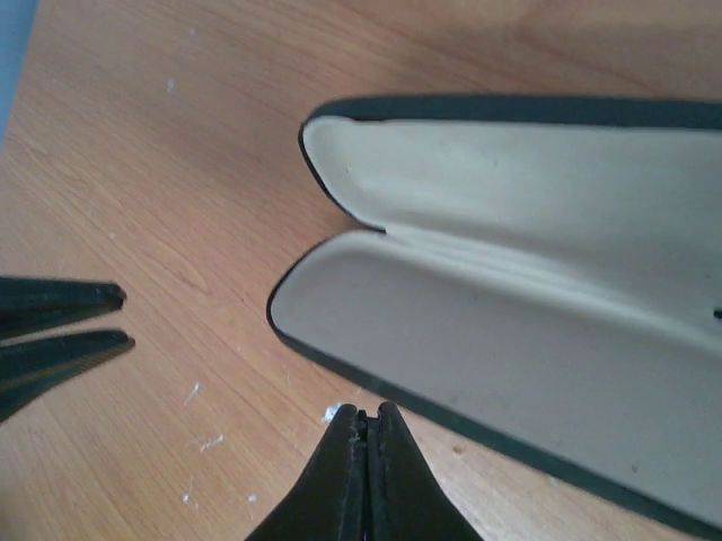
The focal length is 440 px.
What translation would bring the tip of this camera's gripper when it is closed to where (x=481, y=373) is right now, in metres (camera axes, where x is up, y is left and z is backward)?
(0.001, -0.034, -0.035)

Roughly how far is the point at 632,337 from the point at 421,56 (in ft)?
0.43

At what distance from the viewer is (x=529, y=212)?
0.15 metres

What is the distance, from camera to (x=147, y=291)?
0.28 metres

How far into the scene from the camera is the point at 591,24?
14.8 centimetres

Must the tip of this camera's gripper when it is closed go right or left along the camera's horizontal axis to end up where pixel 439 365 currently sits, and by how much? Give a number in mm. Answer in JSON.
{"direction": "right", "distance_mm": 22}

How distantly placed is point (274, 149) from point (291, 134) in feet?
0.04

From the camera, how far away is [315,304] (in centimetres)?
16.2

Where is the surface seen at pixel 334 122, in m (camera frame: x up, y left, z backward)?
(0.046, 0.008, -0.139)

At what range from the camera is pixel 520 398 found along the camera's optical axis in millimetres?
122

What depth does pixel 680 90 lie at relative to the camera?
0.13 meters

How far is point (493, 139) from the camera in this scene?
0.13 metres

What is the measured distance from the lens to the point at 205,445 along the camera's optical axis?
0.24m

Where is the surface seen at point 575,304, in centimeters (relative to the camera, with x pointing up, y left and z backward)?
(-1.2, -7.1, -14.4)

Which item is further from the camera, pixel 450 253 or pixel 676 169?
pixel 450 253

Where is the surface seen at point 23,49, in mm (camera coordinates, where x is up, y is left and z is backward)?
(198, 304, -394)

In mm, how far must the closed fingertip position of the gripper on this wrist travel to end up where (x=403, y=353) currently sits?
46

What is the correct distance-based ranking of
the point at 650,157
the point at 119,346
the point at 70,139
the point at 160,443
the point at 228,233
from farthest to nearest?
the point at 70,139 > the point at 160,443 > the point at 228,233 > the point at 119,346 > the point at 650,157

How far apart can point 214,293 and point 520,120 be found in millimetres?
186

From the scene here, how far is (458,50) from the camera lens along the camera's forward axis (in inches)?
6.81

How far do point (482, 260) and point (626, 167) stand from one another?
0.06 metres

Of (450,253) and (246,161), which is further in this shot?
(246,161)

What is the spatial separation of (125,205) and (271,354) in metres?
0.16

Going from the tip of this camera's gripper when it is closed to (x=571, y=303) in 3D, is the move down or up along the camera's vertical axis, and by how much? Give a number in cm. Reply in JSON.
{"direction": "up", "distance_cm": 2.1}

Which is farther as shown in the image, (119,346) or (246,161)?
(246,161)

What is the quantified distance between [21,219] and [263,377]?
30.3 centimetres

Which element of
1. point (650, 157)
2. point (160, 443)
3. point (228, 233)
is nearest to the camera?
point (650, 157)
